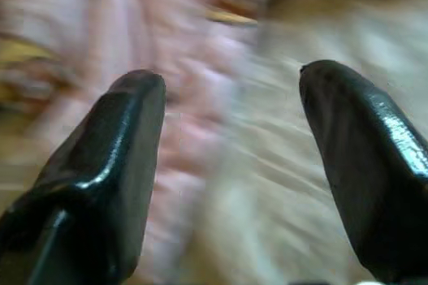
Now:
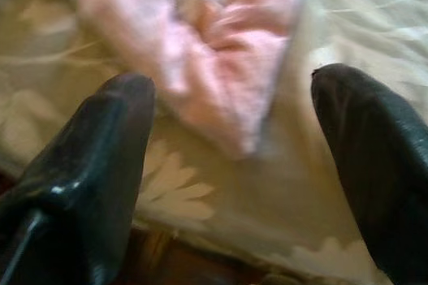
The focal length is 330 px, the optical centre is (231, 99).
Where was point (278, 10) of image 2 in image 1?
[198, 157]
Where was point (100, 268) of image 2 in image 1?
on the gripper
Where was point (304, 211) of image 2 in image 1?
out of view
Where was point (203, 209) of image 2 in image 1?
out of view
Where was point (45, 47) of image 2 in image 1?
[8, 178]
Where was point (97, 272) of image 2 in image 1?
on the gripper
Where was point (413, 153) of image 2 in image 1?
on the gripper
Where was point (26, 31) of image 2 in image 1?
out of view
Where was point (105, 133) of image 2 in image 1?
on the gripper
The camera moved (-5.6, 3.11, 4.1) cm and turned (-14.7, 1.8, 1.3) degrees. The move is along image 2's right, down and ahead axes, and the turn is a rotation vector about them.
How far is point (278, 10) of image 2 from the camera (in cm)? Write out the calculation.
In image 1: (198, 157)
Lens distortion: small
With the camera's turn undone = (198, 157) rotated by (14.7, -1.8, -1.3) degrees = (188, 73)
Disparity in x = 188 - 278 = -90 px
Pixels from centre = 188 - 231 = -43 px
Depth = (focal length * move right - pixels from centre * move ahead) / disparity = (330 * (-5.6) - (-43) * 4.1) / (-90) = (-1848 - (-176.3)) / (-90) = -1671.7 / (-90) = 18.6 cm
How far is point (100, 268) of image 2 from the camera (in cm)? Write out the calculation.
In image 1: it moves with the camera, so can't triangulate
Depth ~ 6.4 cm
